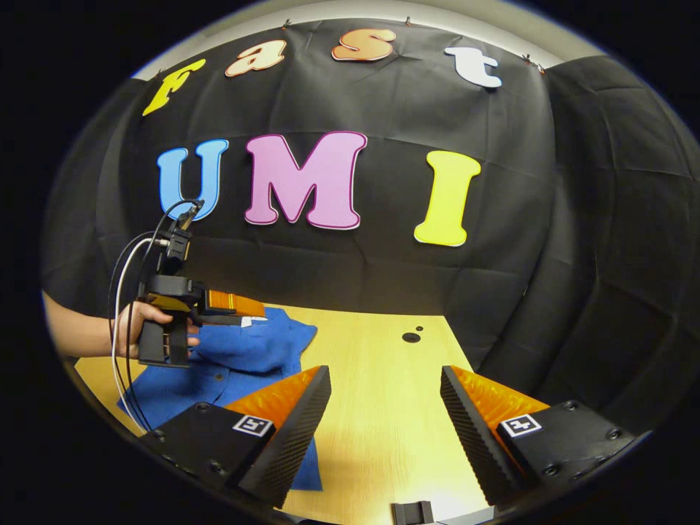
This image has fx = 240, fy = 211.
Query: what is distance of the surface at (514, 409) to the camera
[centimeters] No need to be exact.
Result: roughly 7 cm
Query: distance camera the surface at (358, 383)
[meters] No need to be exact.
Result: roughly 0.45 m
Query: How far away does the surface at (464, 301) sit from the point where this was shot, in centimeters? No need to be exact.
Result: roughly 74 cm
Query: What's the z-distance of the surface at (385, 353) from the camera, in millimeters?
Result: roughly 567 mm
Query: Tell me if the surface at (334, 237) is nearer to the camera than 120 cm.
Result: yes
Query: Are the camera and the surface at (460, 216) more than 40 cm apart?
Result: yes
